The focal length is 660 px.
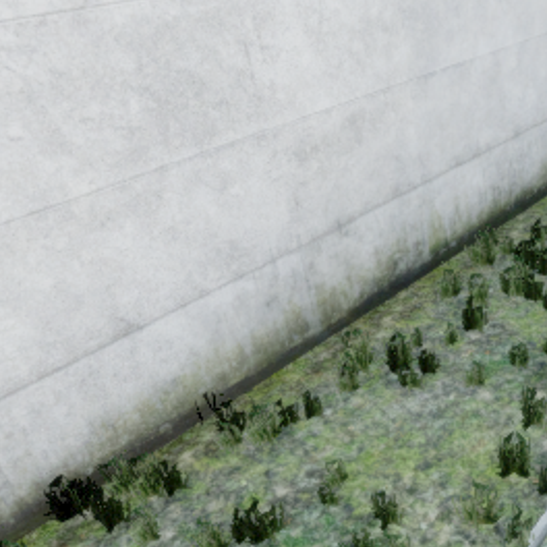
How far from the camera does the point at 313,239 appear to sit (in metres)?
7.75

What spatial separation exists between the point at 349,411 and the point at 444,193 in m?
3.81

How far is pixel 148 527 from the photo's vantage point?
19.1 feet

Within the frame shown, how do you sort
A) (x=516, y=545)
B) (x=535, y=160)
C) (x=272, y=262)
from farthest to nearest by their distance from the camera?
(x=535, y=160) > (x=272, y=262) > (x=516, y=545)

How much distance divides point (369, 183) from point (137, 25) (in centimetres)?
319

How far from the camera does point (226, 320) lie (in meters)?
7.20

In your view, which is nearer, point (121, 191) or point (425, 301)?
point (121, 191)

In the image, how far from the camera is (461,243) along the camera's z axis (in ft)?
31.4

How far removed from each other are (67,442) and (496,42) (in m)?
7.42

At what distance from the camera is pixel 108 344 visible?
6.44 meters

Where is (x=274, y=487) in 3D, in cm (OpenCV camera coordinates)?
(4, 196, 600)

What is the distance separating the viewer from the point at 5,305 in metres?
5.85

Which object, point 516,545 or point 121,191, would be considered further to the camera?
point 121,191

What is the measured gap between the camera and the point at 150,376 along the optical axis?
6.77m

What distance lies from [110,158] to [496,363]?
426 centimetres

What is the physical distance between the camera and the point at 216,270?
23.0ft

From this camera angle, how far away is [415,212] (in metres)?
8.78

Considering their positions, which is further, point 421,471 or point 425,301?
point 425,301

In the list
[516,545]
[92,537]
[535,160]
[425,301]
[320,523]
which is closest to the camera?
[516,545]

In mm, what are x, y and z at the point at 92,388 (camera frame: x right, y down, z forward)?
(-1559, 1076, 6423)

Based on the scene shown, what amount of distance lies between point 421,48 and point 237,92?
281cm

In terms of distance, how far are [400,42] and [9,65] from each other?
438 centimetres

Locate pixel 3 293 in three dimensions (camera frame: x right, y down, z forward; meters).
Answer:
(-2.04, 0.20, 5.82)
